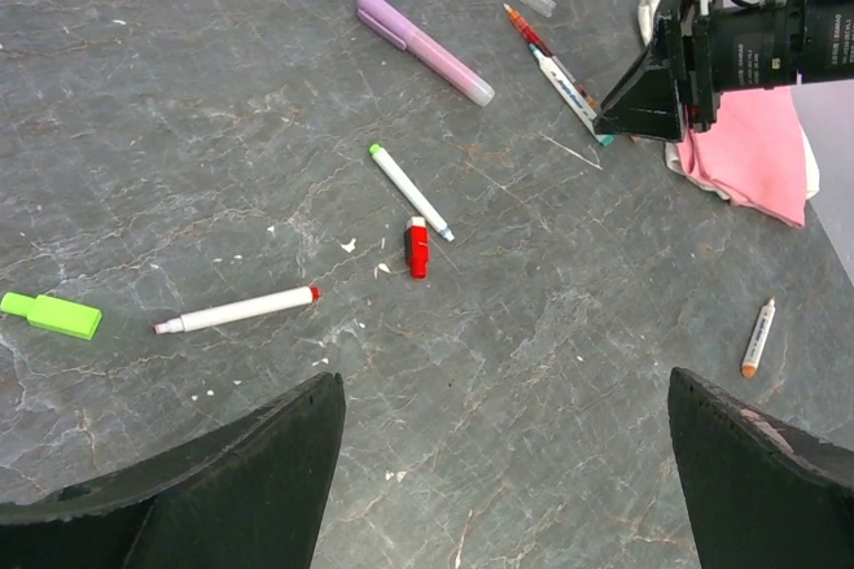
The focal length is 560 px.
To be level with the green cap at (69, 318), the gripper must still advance eight centimetres.
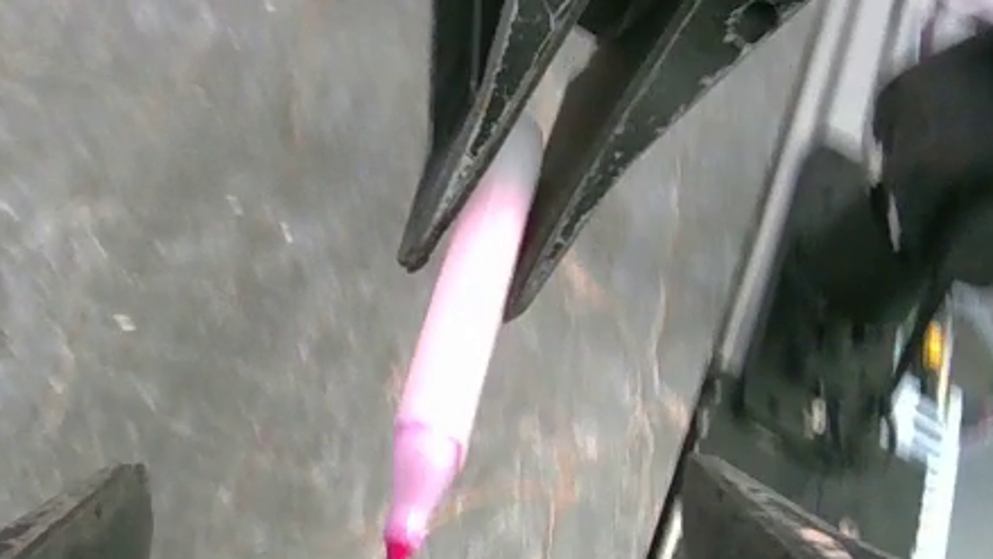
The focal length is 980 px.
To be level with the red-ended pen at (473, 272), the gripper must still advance six centimetres.
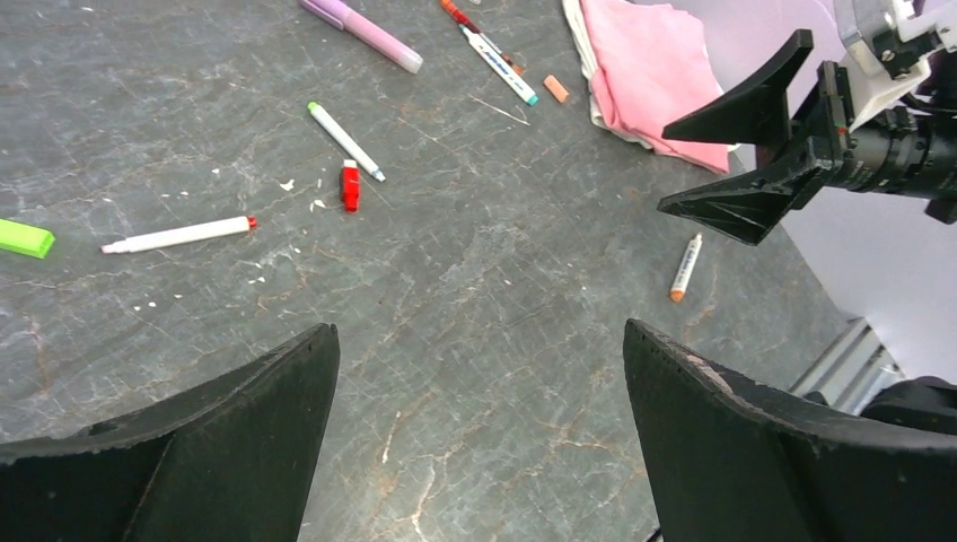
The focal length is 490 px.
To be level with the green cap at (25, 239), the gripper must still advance ten centimetres.
